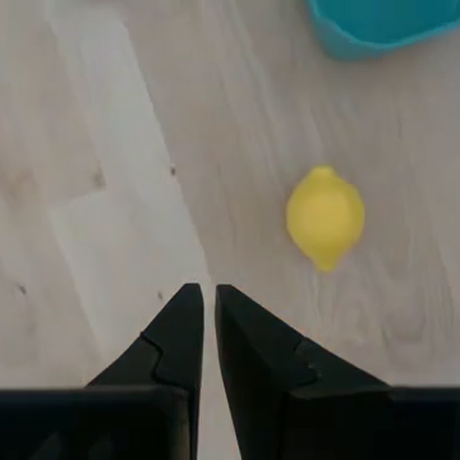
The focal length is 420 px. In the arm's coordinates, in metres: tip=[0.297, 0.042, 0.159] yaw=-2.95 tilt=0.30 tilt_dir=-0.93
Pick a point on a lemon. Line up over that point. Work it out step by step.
Lemon: pixel (325, 219)
Spot straight below the gripper: (223, 243)
Gap right in the picture ≈ 0.055 m
Gap up in the picture ≈ 0.018 m
Picture right, in the arm's axes = (cos(yaw), sin(yaw)) = (cos(-2.95), sin(-2.95)) = (-0.982, -0.190)
Picture up, in the arm's axes = (-sin(yaw), cos(yaw)) = (0.190, -0.982)
Move = gap right · picture right + gap up · picture up = 0.055 · (-0.982, -0.190) + 0.018 · (0.190, -0.982) = (-0.051, -0.028) m
Goal = tip + move = (0.297, 0.042) + (-0.051, -0.028) = (0.246, 0.014) m
Length of the move = √((-0.051)² + (-0.028)²) = 0.058 m
Lined up before the move (within 0.02 m)? 0.058 ≥ 0.02, so no
